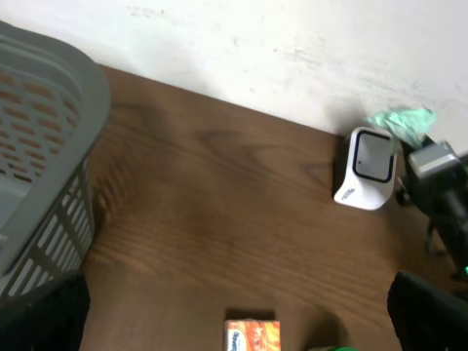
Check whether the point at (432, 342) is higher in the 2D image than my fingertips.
no
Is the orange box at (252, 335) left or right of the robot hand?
right
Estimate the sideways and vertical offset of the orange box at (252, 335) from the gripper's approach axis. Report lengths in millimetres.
20 mm to the right and 289 mm down
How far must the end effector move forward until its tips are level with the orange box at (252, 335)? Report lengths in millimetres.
approximately 202 mm
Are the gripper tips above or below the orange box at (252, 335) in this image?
above
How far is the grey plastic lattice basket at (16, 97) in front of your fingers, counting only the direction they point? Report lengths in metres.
approximately 0.247 m
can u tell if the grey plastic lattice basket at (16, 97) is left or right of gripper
left
